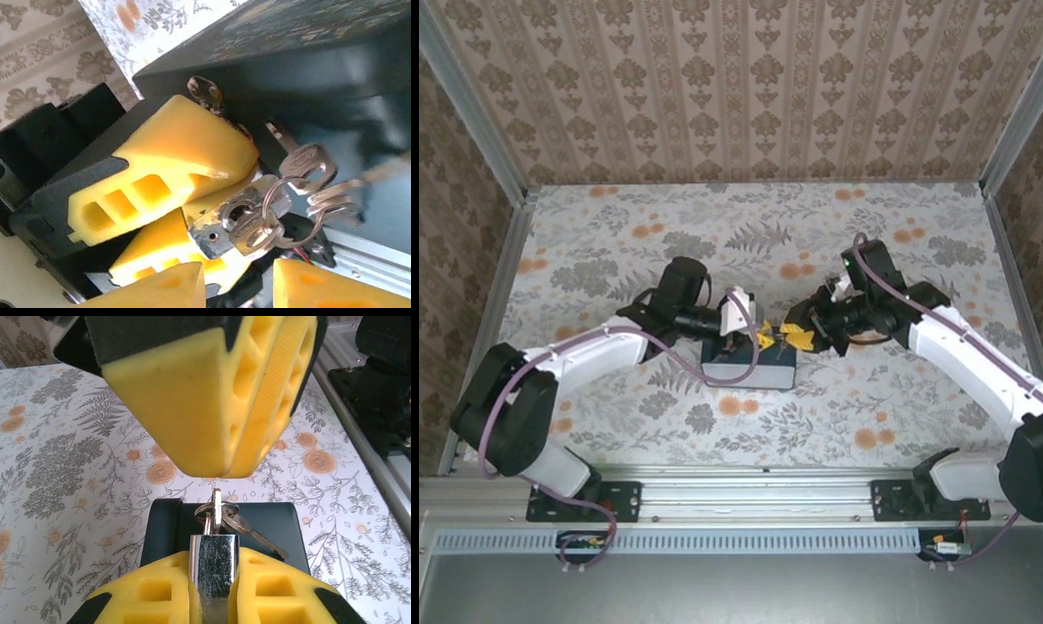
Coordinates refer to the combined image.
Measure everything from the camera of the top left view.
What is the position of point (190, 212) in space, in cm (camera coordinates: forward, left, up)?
(11.8, 0.4, -1.7)

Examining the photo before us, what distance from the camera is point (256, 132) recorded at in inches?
5.11

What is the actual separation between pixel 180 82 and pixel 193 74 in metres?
0.01

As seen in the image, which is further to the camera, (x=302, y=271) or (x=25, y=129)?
(x=25, y=129)

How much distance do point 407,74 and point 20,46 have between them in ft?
2.34

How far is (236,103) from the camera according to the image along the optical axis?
0.13m

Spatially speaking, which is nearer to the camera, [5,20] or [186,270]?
[186,270]

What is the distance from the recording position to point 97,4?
1.904 ft

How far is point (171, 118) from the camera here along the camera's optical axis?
122 millimetres

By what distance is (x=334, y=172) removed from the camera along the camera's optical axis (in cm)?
10.7

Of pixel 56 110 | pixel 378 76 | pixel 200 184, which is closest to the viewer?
pixel 378 76

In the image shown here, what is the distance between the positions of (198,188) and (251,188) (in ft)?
0.06

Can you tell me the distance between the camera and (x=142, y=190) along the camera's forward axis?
0.12m

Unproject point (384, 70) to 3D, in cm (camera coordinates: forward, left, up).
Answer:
(8.1, -3.9, 1.8)

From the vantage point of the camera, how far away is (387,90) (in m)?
0.08

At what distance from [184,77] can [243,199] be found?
65 millimetres

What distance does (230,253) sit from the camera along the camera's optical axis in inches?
4.91
